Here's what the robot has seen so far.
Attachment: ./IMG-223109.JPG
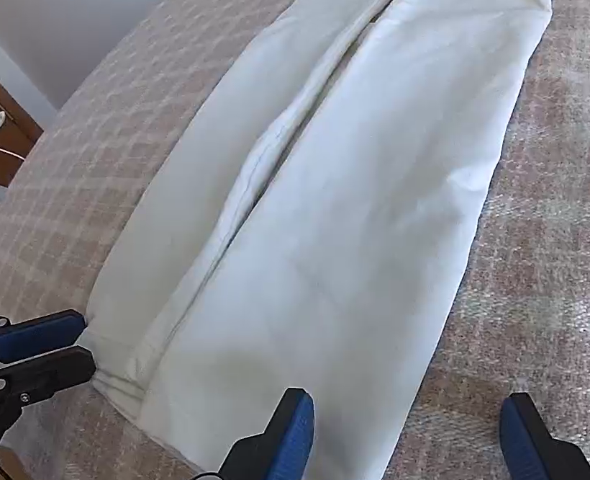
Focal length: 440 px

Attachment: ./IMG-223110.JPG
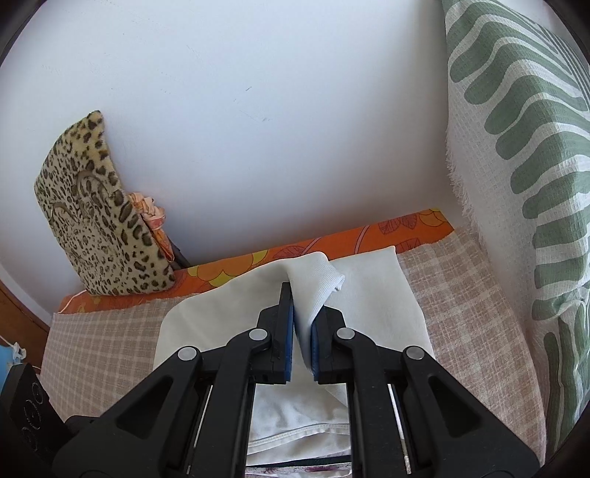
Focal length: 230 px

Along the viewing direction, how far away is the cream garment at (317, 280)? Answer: 4.2 inches.
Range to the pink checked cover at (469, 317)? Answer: 7.8 inches.
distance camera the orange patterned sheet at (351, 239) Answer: 13.6 inches.
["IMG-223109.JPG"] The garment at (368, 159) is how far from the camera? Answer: 7.2 inches.
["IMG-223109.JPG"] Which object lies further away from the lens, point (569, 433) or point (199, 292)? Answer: Point (199, 292).
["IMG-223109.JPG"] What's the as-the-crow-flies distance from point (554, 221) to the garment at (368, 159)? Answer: 3.2 inches.
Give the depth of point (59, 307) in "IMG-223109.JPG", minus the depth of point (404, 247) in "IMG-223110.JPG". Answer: -2.4 inches.
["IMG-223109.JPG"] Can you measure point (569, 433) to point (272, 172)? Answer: 6.3 inches.
